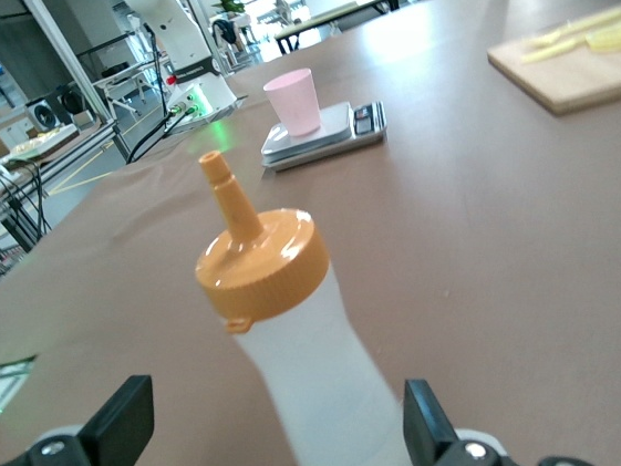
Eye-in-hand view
Operator: Estimate how far from the lens the spot at pixel (140, 223) is.
Robot: 70.8 cm
Operator: Is the spot at pixel (223, 420) less than 20 cm out from the lens?
Robot: no
Operator: I need the actual distance from the spot at pixel (183, 250) to the spot at pixel (445, 13), not the on-screen one.
Robot: 119.8 cm
Operator: Measure the straight-line distance from the spot at pixel (185, 124) to the spot at pixel (241, 428).
Robot: 106.1 cm
Operator: The spot at pixel (445, 13) — depth?
Robot: 132.7 cm
Operator: If you measured from the camera, how much farther would the spot at pixel (185, 124) be than the spot at pixel (148, 220)?
Robot: 51.2 cm
